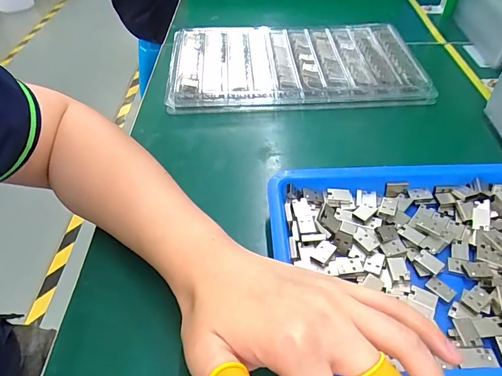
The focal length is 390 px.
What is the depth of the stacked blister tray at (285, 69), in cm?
48.1
